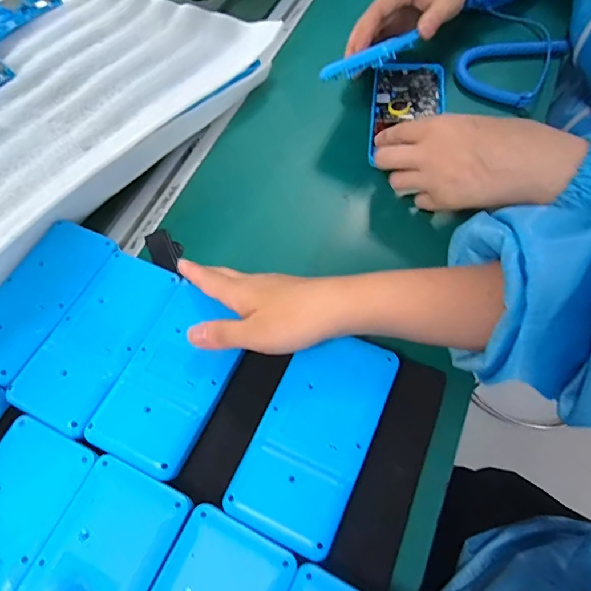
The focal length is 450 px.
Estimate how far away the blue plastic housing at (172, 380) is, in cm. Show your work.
Edge pixels: (221, 304), (124, 461)
True size ≈ 13.0 cm
Apparent size = sqrt((221 - 124)^2 + (461 - 304)^2) = 185 px
Depth = focal length * true size / apparent size = 450 * 13.0 / 185 = 31.6 cm
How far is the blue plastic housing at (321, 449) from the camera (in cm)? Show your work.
Edge pixels: (356, 338), (270, 538)
True size ≈ 14.2 cm
Apparent size = sqrt((356 - 270)^2 + (538 - 338)^2) = 218 px
Depth = focal length * true size / apparent size = 450 * 14.2 / 218 = 29.3 cm
